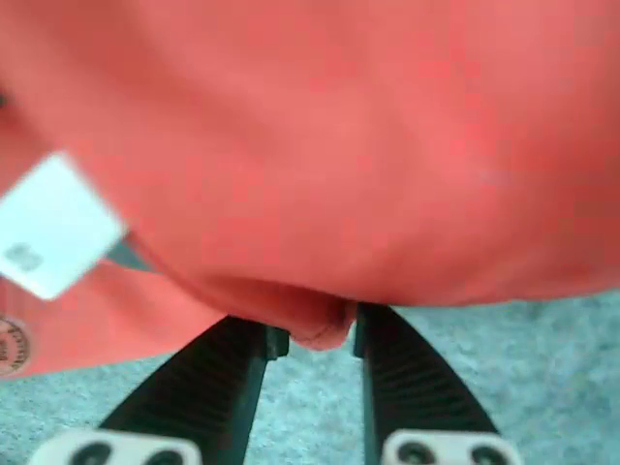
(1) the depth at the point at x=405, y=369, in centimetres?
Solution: 9.6
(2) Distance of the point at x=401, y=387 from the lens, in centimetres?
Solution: 9.1
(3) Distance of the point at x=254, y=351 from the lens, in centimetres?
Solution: 10.7
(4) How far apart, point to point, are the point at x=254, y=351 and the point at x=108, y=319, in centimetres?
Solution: 7.0
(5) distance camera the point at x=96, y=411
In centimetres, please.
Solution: 17.9
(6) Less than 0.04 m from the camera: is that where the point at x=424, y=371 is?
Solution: Nope
